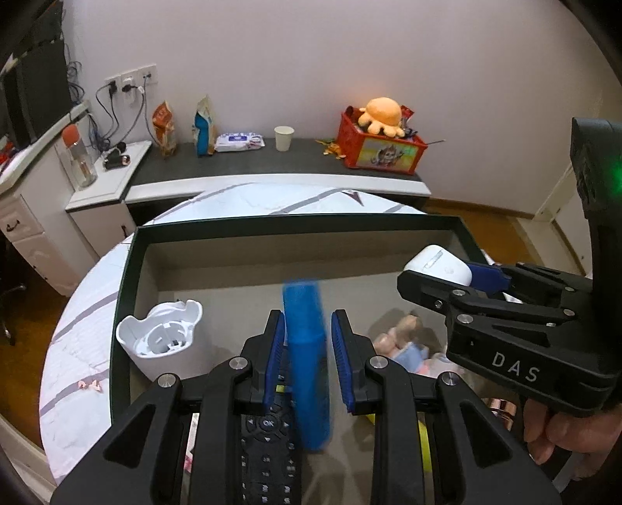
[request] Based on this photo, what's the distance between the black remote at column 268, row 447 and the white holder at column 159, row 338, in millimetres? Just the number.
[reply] 90
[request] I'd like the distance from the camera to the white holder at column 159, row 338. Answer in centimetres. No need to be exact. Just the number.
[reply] 11
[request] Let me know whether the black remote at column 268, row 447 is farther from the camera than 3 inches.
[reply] yes
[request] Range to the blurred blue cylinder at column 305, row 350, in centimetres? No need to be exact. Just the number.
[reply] 13
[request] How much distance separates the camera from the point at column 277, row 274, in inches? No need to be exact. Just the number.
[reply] 8
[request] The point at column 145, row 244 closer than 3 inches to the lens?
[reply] no
